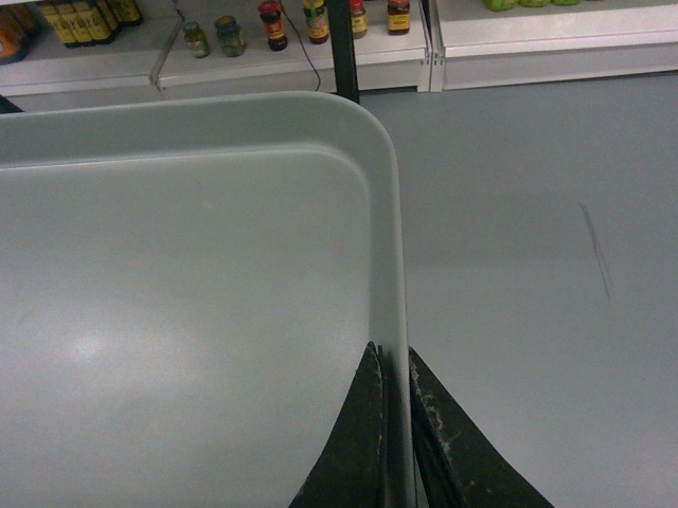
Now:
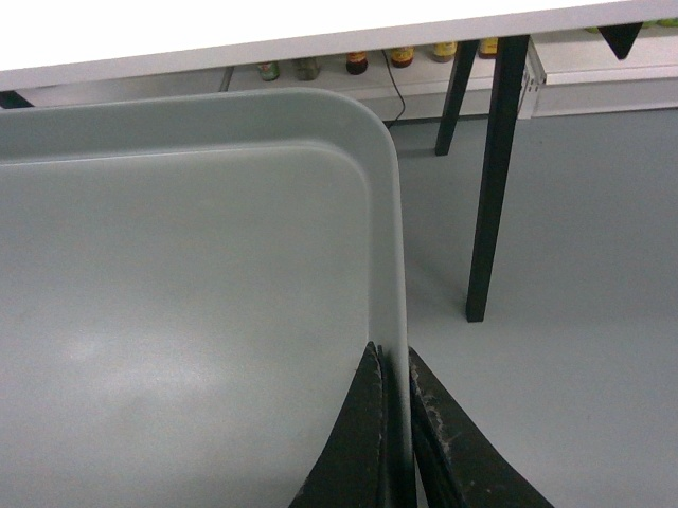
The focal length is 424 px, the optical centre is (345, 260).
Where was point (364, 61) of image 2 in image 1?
[284, 38]
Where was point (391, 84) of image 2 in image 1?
[305, 58]
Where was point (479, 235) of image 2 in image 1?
hidden
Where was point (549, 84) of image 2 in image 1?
[448, 57]
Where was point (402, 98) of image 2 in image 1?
[316, 72]
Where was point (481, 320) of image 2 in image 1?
hidden
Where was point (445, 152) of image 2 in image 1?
hidden
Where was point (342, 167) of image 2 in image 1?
moved
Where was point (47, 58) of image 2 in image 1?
out of view
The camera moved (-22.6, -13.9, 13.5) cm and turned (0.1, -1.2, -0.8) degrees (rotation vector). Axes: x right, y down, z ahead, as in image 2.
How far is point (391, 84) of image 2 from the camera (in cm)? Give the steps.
Match in image 1: (305, 58)
Lens distortion: small
With the camera's turn undone = (305, 58) rotated by (-0.1, 1.2, 0.8) degrees = (317, 59)
Parallax in x = 317 - 391 = -74 px
Pixels from centre = 317 - 345 = -28 px
Depth = (focal length * move right - pixels from centre * move ahead) / parallax = (424 * (-22.6) - (-28) * 13.5) / (-74) = (-9582.4 - (-378)) / (-74) = -9204.4 / (-74) = 124.4 cm
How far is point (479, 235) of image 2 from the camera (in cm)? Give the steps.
Match in image 1: hidden, so can't triangulate
Depth by eye: about 83.6 cm
